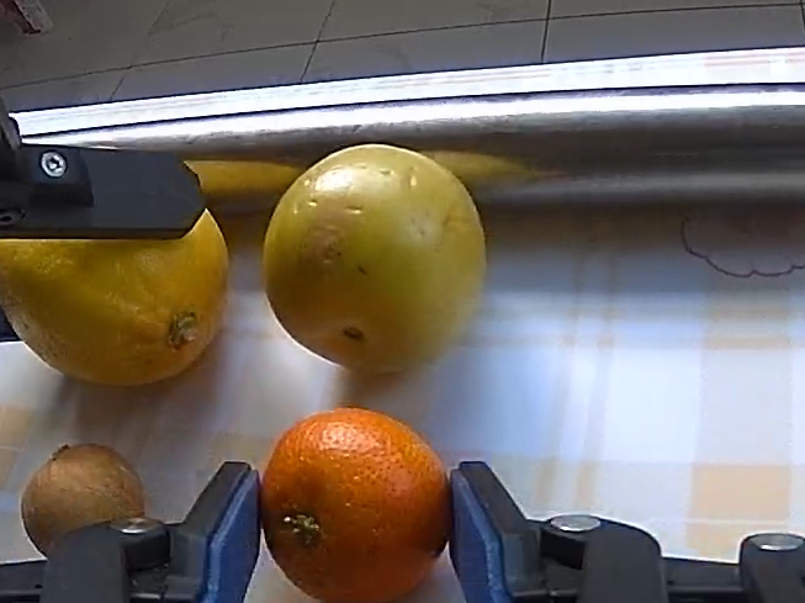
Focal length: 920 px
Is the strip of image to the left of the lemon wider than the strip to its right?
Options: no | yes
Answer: no
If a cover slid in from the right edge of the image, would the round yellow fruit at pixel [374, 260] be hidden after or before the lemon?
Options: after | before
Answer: before
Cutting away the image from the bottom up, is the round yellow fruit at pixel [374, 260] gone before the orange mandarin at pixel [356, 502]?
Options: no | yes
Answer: no
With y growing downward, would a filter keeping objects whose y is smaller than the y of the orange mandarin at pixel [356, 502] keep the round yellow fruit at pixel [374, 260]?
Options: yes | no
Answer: yes
